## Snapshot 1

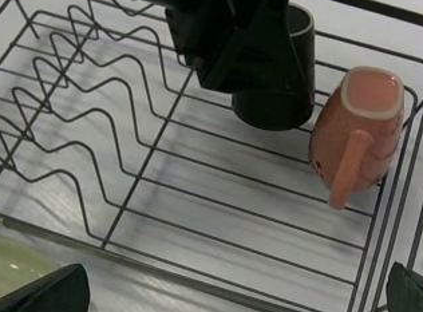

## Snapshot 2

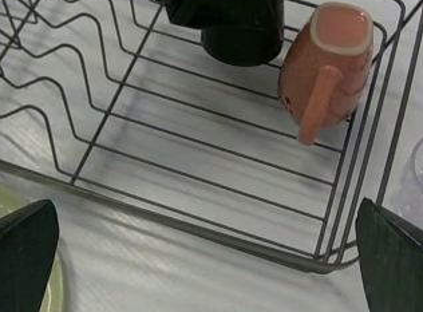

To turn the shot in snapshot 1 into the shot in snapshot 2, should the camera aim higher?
no
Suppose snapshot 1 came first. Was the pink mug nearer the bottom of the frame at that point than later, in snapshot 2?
yes
